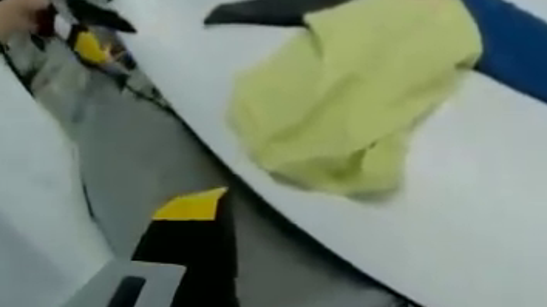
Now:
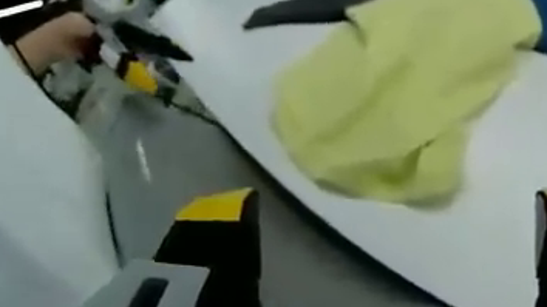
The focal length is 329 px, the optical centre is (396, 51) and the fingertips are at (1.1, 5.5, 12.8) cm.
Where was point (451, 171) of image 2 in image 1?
[391, 172]
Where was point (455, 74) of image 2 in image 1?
[400, 87]
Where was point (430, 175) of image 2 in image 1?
[372, 174]
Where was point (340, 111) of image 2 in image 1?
[293, 112]
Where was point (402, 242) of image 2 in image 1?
[350, 232]
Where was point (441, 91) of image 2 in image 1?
[386, 101]
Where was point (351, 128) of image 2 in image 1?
[303, 130]
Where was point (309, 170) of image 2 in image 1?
[263, 163]
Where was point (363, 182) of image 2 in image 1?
[312, 176]
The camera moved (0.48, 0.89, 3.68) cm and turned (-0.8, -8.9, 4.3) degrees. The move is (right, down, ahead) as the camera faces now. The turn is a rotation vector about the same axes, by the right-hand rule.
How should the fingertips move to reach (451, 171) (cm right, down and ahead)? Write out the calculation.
In image 1: (391, 172)
Lens distortion: small
Without the rotation = (391, 172) rotated by (0.8, 8.9, -4.3) degrees = (451, 166)
Shift in y = 166 - 171 = -5 px, too small to triangulate
Estimated depth ≈ 26.3 cm
Right of the camera ≈ 4.7 cm
Down from the camera ≈ 10.2 cm
From the fingertips = (right, down, depth) - fingertips = (4.7, 10.2, 26.3) - (1.1, 5.5, 12.8) = (3.6, 4.7, 13.5) cm
Between the fingers? no
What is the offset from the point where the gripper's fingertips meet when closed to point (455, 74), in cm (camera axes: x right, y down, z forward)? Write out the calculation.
In image 1: (400, 87)
Lens distortion: small
Without the rotation = (400, 87) rotated by (0.8, 8.9, -4.3) degrees = (454, 81)
Shift in y = 81 - 74 = 7 px, too small to triangulate
Estimated depth ≈ 34.4 cm
Right of the camera = (x - centre x) * depth / focal length = (455 - 396) * 34.4 / 329 = 6.2 cm
Down from the camera = (y - centre y) * depth / focal length = (74 - 51) * 34.4 / 329 = 2.4 cm
From the fingertips = (right, down, depth) - fingertips = (6.2, 2.4, 34.4) - (1.1, 5.5, 12.8) = (5.1, -3.1, 21.6) cm
Between the fingers? no
